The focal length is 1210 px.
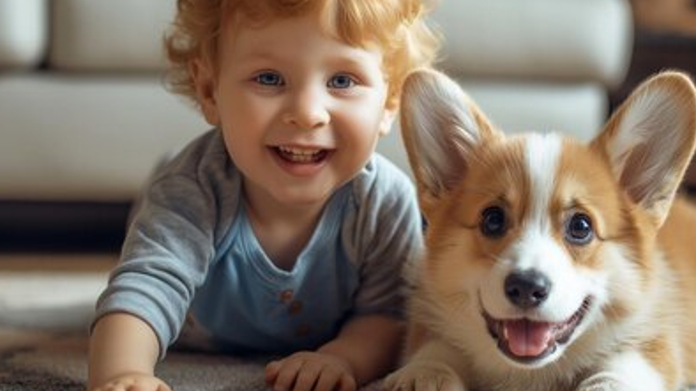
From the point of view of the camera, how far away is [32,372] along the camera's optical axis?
4.26ft

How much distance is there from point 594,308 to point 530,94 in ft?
4.71

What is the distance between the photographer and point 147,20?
8.17ft

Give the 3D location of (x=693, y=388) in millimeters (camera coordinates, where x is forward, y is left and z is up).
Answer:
(1311, -377, -210)

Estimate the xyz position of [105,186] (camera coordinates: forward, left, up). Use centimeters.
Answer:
(249, 50, 2)

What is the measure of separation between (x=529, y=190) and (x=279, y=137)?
29cm

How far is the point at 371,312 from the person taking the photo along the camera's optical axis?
143 cm

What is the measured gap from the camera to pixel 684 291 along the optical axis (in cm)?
132

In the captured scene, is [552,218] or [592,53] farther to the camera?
[592,53]

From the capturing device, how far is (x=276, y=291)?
1366 millimetres

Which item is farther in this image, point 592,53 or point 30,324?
point 592,53

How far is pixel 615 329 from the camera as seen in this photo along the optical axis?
1.20m

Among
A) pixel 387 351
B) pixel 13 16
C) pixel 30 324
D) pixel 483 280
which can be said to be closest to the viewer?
pixel 483 280

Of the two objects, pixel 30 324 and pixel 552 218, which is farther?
pixel 30 324

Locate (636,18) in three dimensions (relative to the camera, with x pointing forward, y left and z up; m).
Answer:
(3.26, -0.79, 0.48)

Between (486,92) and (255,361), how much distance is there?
1250 mm

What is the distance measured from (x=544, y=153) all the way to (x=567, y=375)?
228 millimetres

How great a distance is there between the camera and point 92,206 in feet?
10.5

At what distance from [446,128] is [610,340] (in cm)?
27

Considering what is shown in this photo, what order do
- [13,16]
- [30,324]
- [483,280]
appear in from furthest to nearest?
[13,16] > [30,324] > [483,280]

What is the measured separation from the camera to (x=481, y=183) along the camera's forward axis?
117 cm

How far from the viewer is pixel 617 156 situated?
46.9 inches

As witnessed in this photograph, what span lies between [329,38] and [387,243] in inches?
10.6
